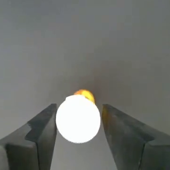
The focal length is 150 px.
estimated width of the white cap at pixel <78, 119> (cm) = 2.7
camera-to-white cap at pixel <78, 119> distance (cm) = 9.4
